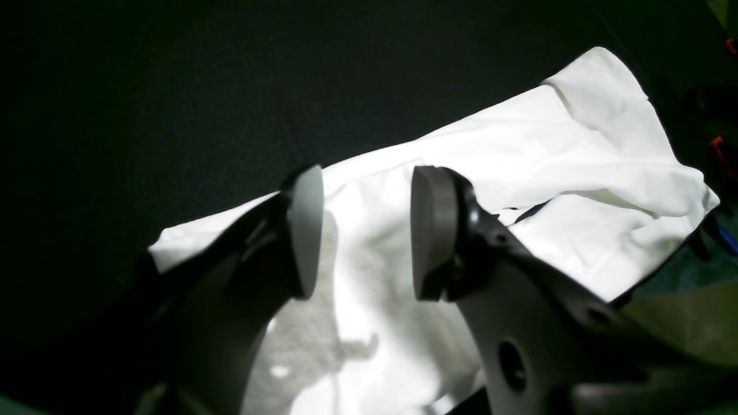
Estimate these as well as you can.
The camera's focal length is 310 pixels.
By my estimate, the spot at pixel (100, 77) is 24 cm from the camera.
By my estimate, the spot at pixel (643, 57) is 41 cm from the camera.
By my estimate, the spot at pixel (250, 301) is 8 cm from the camera.
